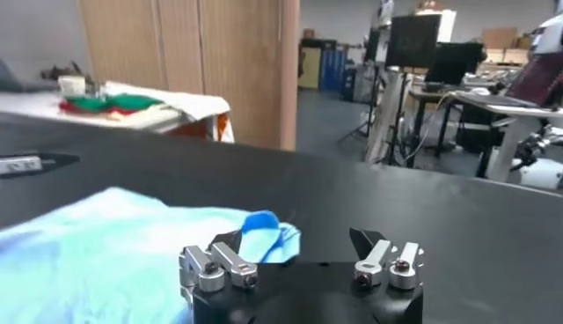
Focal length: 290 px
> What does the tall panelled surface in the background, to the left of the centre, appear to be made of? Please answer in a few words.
Wood or wood-effect panelling
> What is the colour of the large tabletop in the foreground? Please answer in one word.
Black
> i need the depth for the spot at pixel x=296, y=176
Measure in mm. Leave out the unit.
505
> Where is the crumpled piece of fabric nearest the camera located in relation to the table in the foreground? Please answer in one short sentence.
The crumpled fabric is on the table.
